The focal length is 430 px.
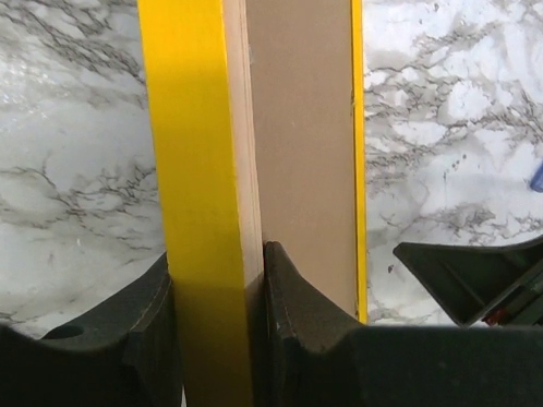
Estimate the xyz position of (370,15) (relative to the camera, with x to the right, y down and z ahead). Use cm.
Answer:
(9.3, -17.7, 40.4)

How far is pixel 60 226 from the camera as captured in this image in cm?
31.2

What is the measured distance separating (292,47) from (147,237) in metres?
0.212

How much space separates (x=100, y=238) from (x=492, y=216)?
1.510 ft

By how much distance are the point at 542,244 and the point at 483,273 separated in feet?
0.141

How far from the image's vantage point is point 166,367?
0.298ft

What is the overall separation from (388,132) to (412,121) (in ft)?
0.109

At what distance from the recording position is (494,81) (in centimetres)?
49.9

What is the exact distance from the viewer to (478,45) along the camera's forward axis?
476 millimetres

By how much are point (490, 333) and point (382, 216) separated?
434mm

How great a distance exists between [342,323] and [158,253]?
0.962ft

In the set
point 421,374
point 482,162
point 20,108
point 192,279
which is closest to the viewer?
point 421,374

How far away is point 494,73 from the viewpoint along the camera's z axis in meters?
0.496

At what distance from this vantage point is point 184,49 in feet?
0.307

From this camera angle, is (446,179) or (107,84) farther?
(446,179)

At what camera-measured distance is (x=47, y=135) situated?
0.296m

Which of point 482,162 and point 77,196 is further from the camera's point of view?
point 482,162

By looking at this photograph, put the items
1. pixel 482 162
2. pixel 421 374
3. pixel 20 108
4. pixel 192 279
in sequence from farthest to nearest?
pixel 482 162 → pixel 20 108 → pixel 192 279 → pixel 421 374

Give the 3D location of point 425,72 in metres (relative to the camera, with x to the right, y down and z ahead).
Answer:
(0.160, -0.136, 0.449)

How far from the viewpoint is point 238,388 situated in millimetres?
113

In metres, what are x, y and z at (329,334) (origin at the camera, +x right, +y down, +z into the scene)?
(0.010, 0.022, 0.073)

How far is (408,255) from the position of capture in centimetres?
35.3

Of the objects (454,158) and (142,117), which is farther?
(454,158)
